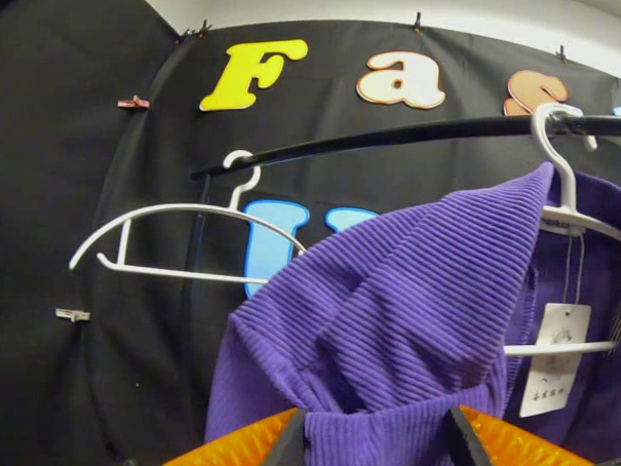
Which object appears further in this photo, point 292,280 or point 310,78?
point 310,78

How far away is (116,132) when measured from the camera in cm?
85.8

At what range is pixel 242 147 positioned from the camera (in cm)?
79.6

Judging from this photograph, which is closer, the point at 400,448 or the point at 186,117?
the point at 400,448

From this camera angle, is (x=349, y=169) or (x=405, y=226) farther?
(x=349, y=169)

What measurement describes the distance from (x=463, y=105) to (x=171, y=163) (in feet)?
2.560

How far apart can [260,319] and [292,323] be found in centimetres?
1.7

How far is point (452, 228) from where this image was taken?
152 millimetres

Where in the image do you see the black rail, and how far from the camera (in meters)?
(442,131), 0.228 meters

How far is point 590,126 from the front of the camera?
14.6 cm

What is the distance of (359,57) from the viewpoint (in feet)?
2.595

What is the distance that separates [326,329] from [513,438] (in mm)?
101

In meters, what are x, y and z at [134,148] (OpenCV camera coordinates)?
(-0.549, -0.295, 0.877)

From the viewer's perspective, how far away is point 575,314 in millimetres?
153

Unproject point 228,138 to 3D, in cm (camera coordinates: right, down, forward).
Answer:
(-22.3, -27.9, 81.2)

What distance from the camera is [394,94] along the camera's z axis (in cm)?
74.1

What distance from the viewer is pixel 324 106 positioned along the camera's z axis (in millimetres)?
770

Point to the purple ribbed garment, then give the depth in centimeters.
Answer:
(382,312), 14.2 centimeters

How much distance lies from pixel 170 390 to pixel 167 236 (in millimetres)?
457
